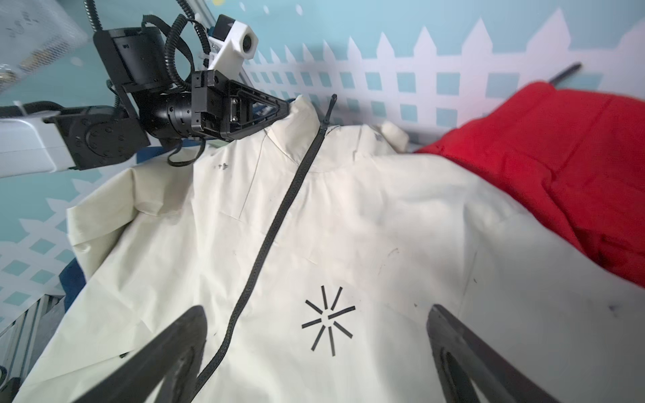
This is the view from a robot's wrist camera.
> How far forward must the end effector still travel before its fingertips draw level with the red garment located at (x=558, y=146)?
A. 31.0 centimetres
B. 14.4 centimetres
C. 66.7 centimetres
B. 14.4 centimetres
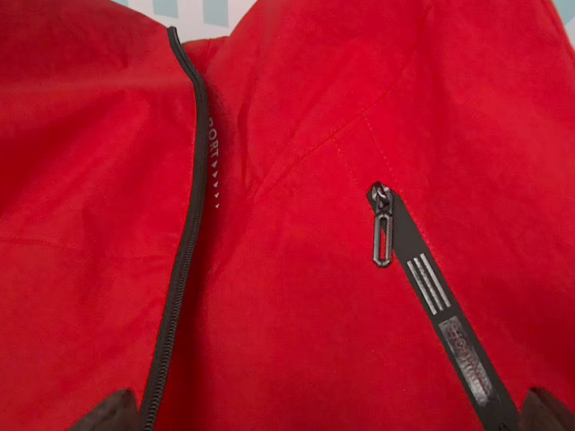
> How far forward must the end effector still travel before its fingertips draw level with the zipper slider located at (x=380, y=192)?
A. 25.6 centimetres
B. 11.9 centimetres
B. 11.9 centimetres
